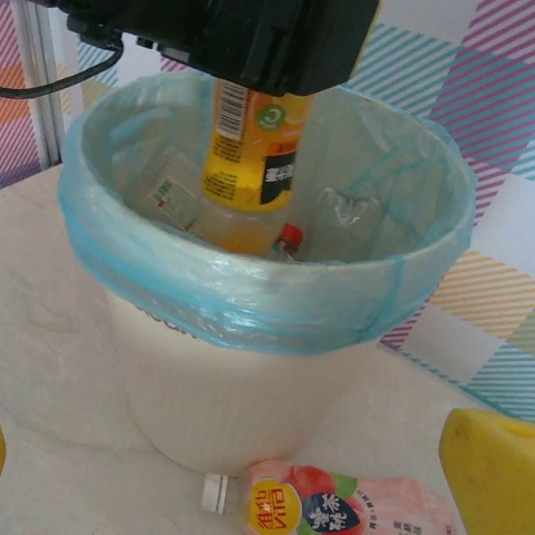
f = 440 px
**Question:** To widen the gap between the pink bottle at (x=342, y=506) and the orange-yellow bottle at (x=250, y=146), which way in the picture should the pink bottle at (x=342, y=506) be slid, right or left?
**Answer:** right

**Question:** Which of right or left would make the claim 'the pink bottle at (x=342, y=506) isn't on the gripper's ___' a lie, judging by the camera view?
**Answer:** right

